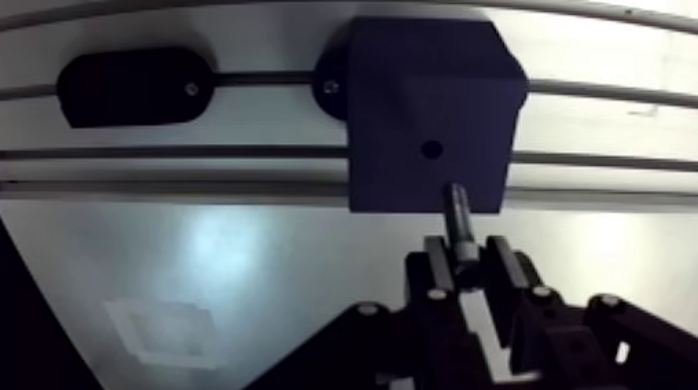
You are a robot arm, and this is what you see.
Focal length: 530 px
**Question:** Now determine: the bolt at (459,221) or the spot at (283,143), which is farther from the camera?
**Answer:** The spot at (283,143)

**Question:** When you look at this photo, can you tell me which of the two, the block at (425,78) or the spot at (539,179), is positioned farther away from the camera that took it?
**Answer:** The spot at (539,179)

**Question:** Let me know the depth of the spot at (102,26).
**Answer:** 27.2 cm

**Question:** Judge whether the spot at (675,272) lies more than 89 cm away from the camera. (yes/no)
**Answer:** No

